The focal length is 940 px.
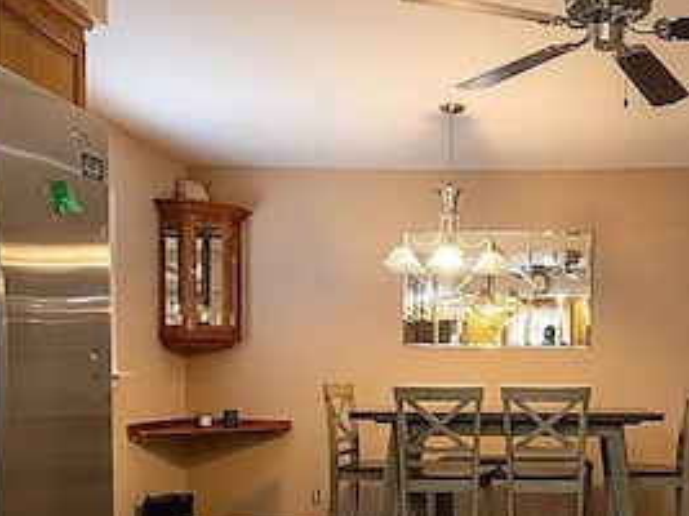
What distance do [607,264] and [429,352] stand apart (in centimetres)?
129

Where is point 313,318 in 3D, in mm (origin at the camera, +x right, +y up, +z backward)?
(-197, -410, -6224)

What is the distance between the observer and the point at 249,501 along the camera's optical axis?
610 cm

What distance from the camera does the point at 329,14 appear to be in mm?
3645

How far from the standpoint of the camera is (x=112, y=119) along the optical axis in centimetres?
536

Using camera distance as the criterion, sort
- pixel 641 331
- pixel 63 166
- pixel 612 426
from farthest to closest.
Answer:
pixel 641 331
pixel 612 426
pixel 63 166

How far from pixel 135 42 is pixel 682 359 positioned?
3844mm

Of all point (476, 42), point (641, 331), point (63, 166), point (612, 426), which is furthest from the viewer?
point (641, 331)

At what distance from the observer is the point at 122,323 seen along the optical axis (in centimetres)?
540

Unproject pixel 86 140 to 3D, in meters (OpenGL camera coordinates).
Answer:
(-0.58, 0.26, -2.25)

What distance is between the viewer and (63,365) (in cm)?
207

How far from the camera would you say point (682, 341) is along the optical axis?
19.3 feet

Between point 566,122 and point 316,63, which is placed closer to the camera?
point 316,63

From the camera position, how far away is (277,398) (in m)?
6.18

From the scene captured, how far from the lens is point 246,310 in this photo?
20.5 ft

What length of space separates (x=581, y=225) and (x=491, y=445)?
1542mm

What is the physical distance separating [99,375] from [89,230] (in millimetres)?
334

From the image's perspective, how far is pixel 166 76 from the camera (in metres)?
4.49

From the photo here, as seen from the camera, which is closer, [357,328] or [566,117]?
[566,117]

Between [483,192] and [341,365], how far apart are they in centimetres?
147

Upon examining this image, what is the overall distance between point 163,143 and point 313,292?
1.31 meters

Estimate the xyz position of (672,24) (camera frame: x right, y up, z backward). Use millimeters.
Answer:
(923, 648, -2677)
